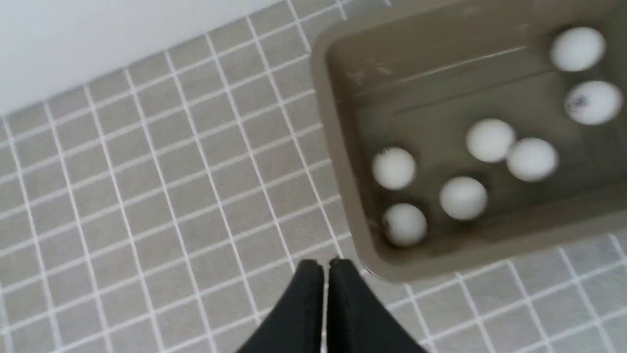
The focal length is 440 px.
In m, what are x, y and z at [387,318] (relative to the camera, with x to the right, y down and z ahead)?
(0.014, 0.026, 0.086)

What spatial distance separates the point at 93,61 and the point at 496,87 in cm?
41.5

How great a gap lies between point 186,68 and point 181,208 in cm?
14.9

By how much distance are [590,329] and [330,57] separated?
1.081 ft

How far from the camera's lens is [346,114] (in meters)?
0.39

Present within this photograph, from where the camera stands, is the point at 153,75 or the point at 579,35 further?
the point at 153,75

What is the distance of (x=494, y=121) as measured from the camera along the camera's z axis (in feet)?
1.31

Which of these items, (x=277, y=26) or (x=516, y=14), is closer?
(x=516, y=14)

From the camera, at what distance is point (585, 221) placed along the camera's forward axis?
1.071 feet

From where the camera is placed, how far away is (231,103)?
460mm

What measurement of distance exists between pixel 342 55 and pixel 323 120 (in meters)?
0.08

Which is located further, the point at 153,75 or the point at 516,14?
the point at 153,75

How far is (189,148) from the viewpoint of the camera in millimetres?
456

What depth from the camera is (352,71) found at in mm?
422

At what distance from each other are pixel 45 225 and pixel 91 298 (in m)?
0.09

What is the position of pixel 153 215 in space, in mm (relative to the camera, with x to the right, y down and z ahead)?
(-163, 34, 446)

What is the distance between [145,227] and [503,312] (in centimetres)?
35.0

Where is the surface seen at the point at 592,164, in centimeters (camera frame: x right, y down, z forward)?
(25.8, -1.6, 41.5)

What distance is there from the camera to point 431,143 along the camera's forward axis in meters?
0.43

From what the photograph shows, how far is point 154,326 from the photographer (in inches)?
16.70

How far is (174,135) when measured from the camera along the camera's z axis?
45.9cm
